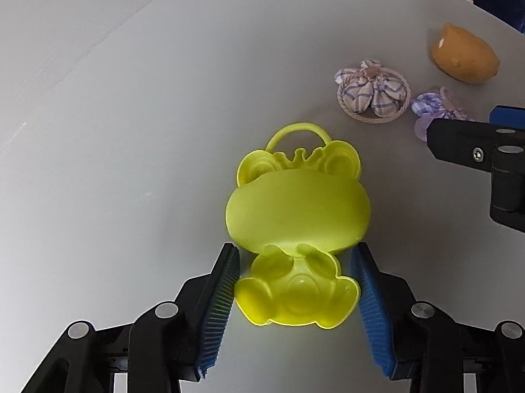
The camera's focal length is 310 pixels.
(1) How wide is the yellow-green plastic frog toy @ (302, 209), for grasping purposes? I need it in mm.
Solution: About 52 millimetres across.
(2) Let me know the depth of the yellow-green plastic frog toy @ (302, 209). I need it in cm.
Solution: The yellow-green plastic frog toy @ (302, 209) sits about 10.5 centimetres away.
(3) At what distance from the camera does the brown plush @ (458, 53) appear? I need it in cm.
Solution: Somewhere near 14.8 centimetres.
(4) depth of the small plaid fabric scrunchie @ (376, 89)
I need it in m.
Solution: Roughly 0.148 metres.
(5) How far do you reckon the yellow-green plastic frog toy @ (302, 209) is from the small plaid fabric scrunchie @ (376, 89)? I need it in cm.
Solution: 8.2 centimetres
